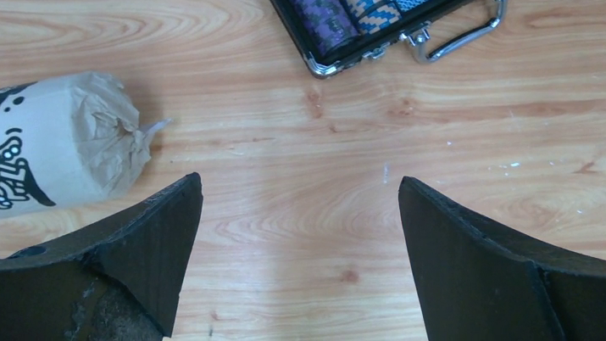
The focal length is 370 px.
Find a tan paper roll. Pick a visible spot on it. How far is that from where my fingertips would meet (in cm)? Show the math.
Where the fingertips would meet: pixel (300, 184), depth ≈ 14.9 cm
Tan paper roll: pixel (44, 142), depth ≈ 24.7 cm
Forward = object depth − fingertip depth = 24.7 − 14.9 = 9.8 cm
Right of the fingertips ≈ -17.6 cm
Down from the fingertips ≈ -1.7 cm
Straight-line distance = √(forward² + right² + down²) = √(9.8² + (-17.6)² + (-1.7)²) = 20.2 cm
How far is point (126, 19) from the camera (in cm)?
36.1
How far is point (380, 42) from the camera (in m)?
0.331
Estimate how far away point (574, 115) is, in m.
0.371
